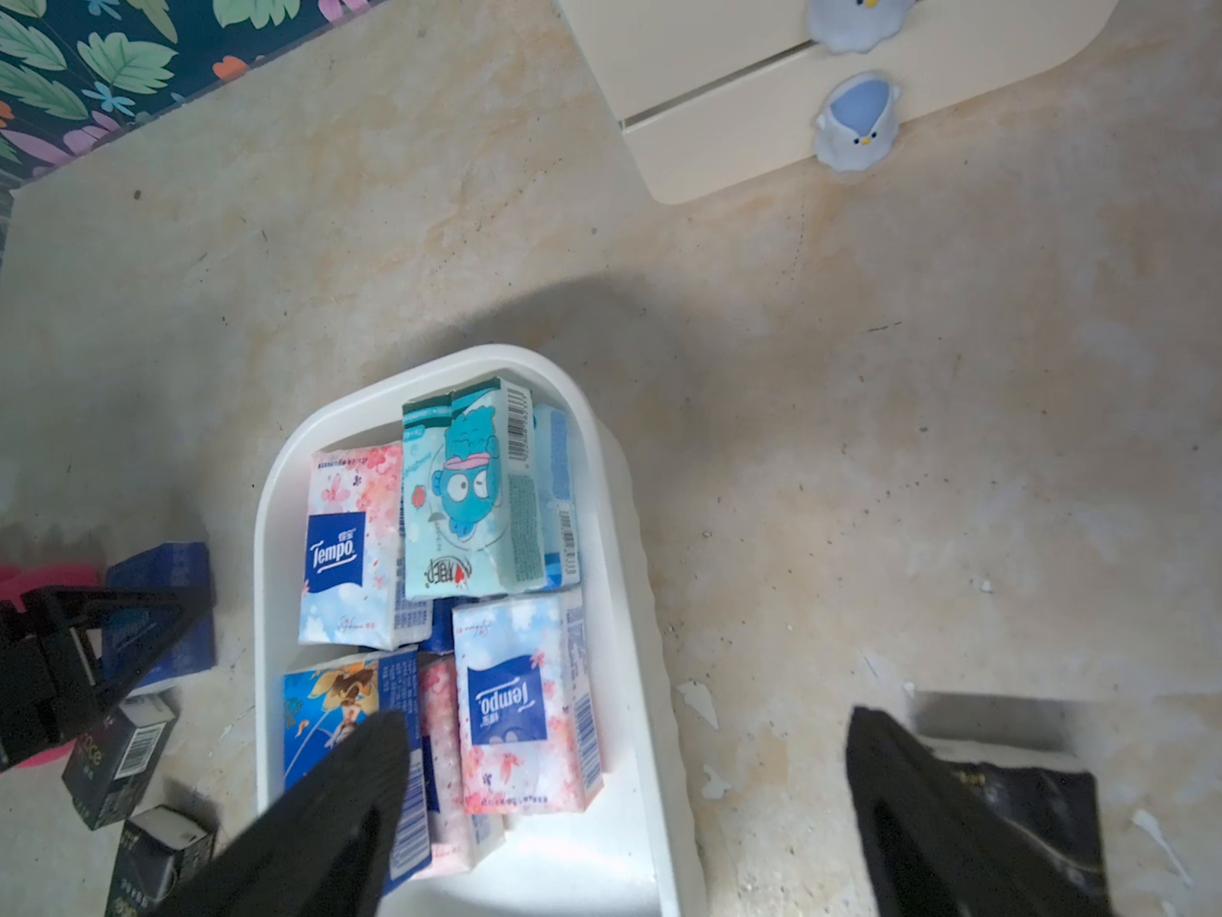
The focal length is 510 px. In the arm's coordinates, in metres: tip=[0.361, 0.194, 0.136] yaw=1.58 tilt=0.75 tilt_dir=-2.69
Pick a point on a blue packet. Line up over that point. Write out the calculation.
Blue packet: pixel (341, 692)
Spot straight below the gripper: (721, 645)
Offset right in the image ≈ -0.131 m
Offset up in the image ≈ -0.016 m
Image right, in the arm's axes = (cos(yaw), sin(yaw)) = (cos(1.58), sin(1.58)) = (-0.009, 1.000)
Image up, in the arm's axes = (-sin(yaw), cos(yaw)) = (-1.000, -0.009)
Move = offset right * image right + offset up * image up = -0.131 * (-0.009, 1.000) + (-0.016) * (-1.000, -0.009) = (0.017, -0.131) m
New position = tip + move = (0.361, 0.194) + (0.017, -0.131) = (0.378, 0.063) m
Length of the move = sqrt(0.017^2 + (-0.131)^2) = 0.132 m
Lined up before moving (within 0.02 m)? 0.132 >= 0.02, so no
